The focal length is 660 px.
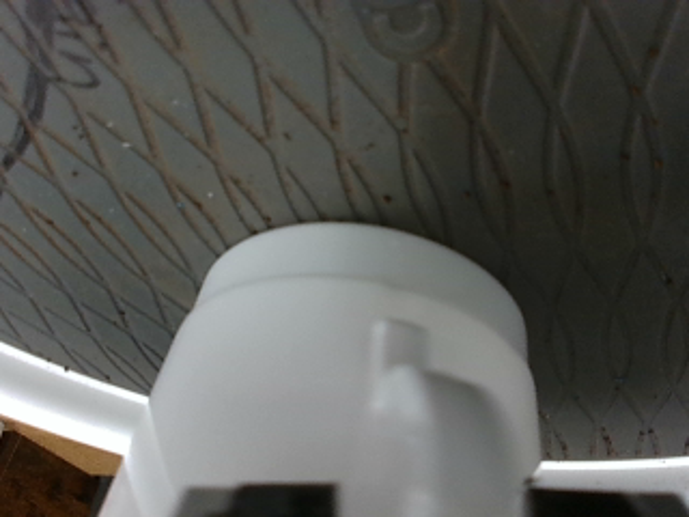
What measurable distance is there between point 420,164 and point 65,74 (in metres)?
0.05

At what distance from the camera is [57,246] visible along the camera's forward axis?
0.410ft

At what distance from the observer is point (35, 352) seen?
0.521 feet

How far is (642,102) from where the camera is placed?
3.22 inches

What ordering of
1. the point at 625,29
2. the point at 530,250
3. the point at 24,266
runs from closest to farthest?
the point at 625,29 → the point at 530,250 → the point at 24,266

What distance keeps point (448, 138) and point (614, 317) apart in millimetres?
49

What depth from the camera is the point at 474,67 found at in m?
0.08

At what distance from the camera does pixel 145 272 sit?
0.13 metres

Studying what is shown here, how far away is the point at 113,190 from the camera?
11.0 centimetres

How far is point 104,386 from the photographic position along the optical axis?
0.17 m

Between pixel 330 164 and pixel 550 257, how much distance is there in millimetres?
39

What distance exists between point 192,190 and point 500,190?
0.161ft

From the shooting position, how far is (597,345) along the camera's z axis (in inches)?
4.83

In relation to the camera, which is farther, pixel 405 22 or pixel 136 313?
pixel 136 313

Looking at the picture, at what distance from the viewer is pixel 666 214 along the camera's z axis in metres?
0.10

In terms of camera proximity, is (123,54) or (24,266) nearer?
(123,54)

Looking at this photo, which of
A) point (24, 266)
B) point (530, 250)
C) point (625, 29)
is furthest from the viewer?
point (24, 266)

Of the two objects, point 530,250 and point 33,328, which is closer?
point 530,250

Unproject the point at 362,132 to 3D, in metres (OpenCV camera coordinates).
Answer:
(0.001, -0.018, 0.092)

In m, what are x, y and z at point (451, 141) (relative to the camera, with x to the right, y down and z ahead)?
(0.013, -0.016, 0.091)

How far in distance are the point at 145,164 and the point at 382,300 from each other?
43 mm

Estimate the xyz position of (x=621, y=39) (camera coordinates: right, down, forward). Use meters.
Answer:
(0.030, -0.025, 0.076)

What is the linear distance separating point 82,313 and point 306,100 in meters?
0.08
